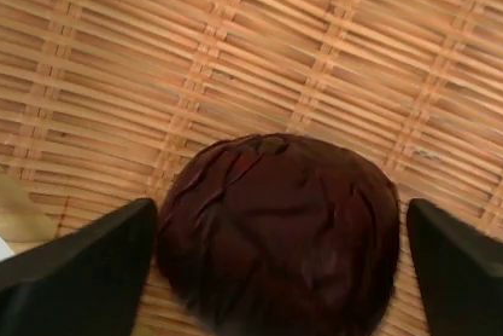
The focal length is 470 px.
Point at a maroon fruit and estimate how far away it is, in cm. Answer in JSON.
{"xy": [278, 241], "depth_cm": 12.0}
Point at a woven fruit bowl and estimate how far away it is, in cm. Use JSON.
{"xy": [466, 23], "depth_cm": 15.4}
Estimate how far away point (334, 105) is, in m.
0.168
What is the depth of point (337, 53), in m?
0.163
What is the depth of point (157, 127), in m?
0.161
